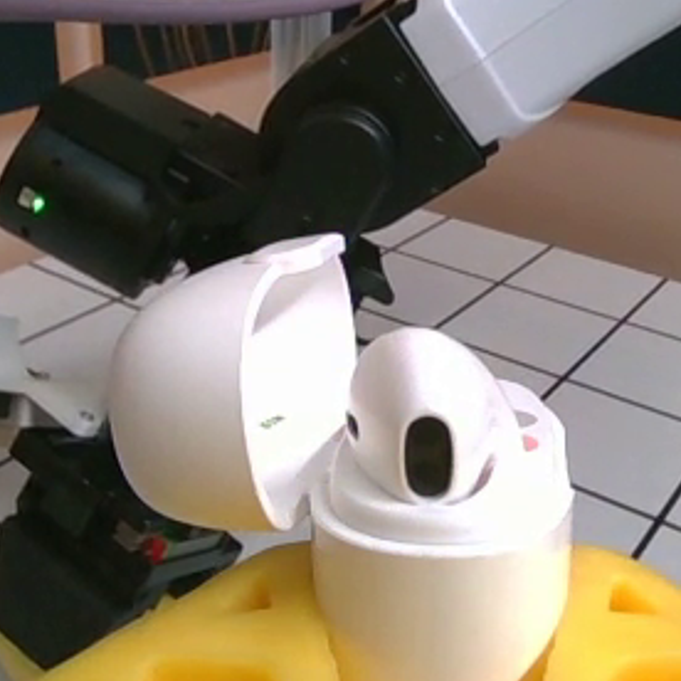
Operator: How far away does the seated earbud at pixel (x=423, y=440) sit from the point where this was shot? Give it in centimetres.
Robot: 7 centimetres or so.
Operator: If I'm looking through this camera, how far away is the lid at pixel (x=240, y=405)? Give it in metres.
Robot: Estimated at 0.07 metres.
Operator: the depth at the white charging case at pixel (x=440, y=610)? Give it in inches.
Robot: Around 3 inches.
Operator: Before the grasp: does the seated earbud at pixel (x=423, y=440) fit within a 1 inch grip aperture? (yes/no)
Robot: yes
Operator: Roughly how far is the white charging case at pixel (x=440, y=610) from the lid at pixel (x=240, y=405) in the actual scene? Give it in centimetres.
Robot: They're about 2 centimetres apart.
